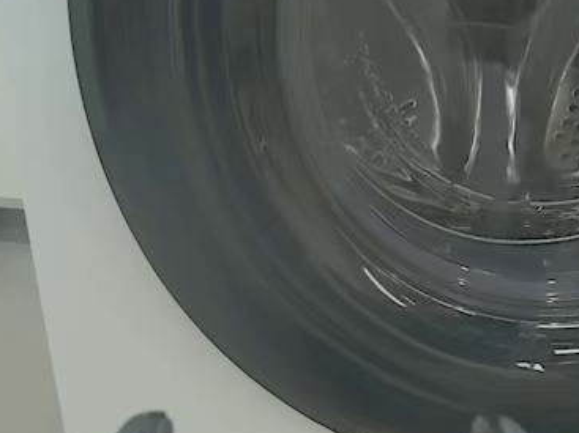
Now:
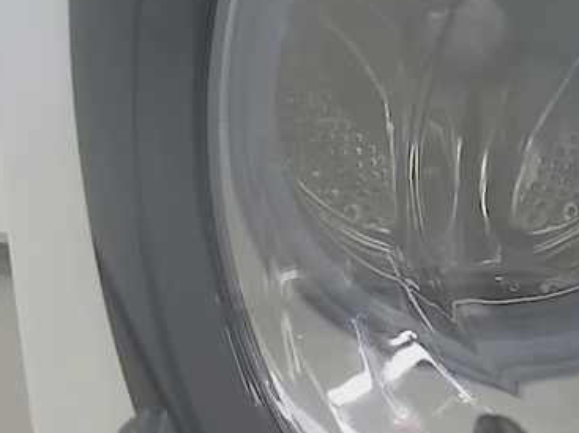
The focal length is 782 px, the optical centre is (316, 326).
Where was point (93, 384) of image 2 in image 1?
[119, 348]
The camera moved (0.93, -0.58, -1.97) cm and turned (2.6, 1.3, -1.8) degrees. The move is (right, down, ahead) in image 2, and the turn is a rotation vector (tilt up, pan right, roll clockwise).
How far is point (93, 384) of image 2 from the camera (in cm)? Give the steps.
In image 1: (119, 348)
Lens distortion: small
Corrected for the turn = (119, 348) rotated by (-2.6, -1.3, 1.8) degrees = (98, 377)
Parallax in y = 377 - 384 = -7 px, too small to triangulate
Depth by eye ~ 49.3 cm
